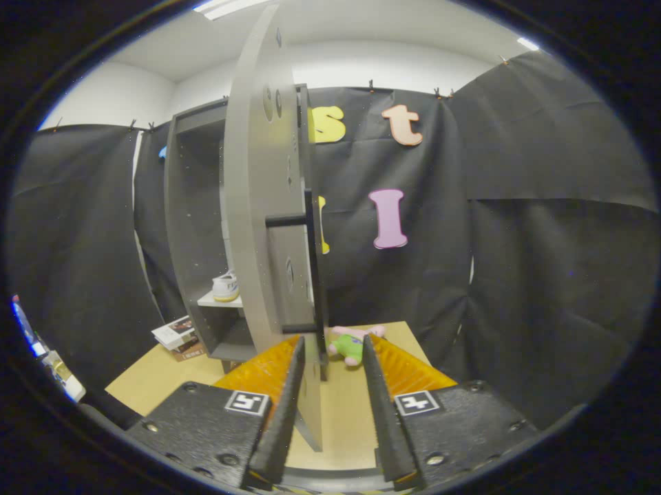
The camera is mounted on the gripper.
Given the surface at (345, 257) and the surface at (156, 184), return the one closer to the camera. surface at (345, 257)
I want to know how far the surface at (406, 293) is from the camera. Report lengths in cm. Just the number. 65.1
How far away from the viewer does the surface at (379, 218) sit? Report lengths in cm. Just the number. 62.0
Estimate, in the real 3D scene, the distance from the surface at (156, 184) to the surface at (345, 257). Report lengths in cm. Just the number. 87.3
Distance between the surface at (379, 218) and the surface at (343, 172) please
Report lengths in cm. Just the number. 17.7
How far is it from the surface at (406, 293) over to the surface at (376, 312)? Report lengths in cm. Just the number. 11.3
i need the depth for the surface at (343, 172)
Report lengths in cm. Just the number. 60.1
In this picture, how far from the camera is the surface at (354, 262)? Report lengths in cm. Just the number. 63.0
